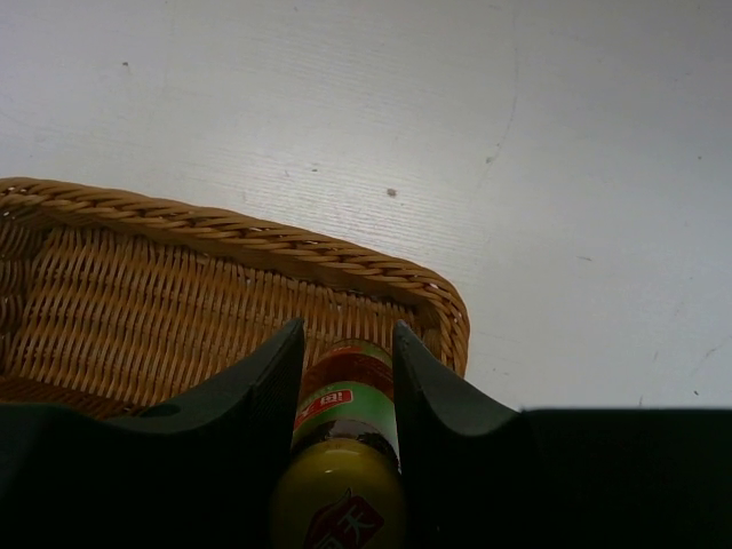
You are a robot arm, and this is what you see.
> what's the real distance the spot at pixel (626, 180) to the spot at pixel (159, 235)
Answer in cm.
31.9 cm
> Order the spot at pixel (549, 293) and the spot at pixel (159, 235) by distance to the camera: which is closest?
the spot at pixel (159, 235)
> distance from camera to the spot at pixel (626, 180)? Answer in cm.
32.0 cm
